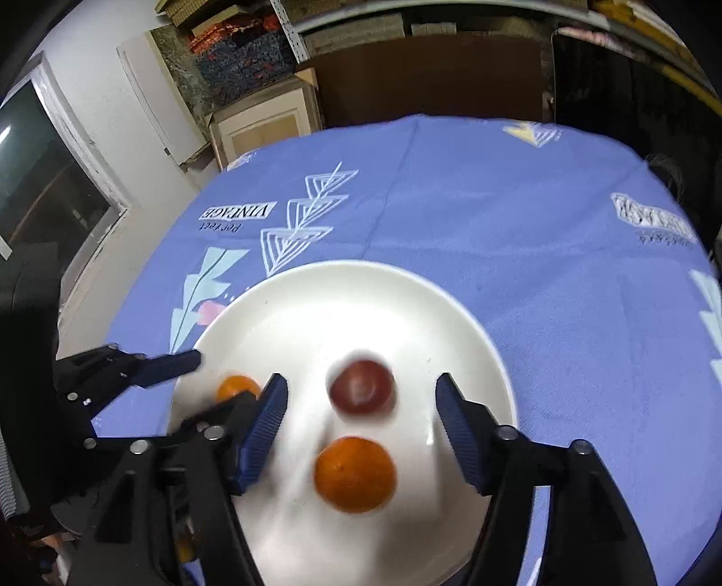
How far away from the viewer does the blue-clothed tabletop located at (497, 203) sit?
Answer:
10.0in, roughly.
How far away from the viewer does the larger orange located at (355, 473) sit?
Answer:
4.8in, roughly.
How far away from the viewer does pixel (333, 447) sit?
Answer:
5.5in, roughly.
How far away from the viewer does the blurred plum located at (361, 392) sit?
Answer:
6.3in, roughly.
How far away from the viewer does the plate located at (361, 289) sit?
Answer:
8.4in, roughly.
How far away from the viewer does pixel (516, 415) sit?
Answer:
5.0in, roughly.
